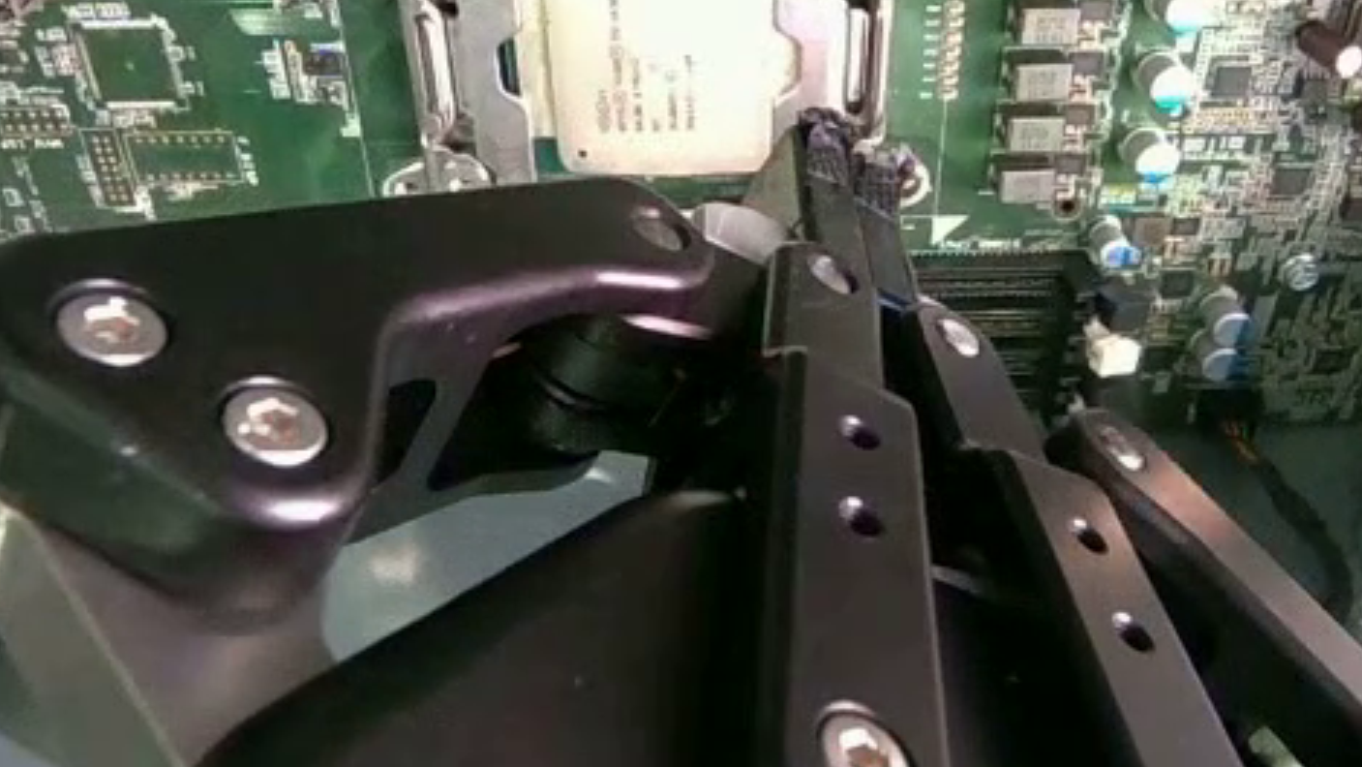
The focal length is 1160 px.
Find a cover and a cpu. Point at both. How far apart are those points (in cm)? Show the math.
Cover: pixel (492, 47), depth ≈ 19.5 cm
Cpu: pixel (666, 56), depth ≈ 19.5 cm
Difference in the image plane ≈ 3.0 cm
Depth difference = 19.5 - 19.5 = 0.0 cm
Total distance = √(difference in the image plane² + depth difference²) = √(3.0² + 0.0²) = 3.0 cm
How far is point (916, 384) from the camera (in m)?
0.120
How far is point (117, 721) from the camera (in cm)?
6.4
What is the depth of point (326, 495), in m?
0.071
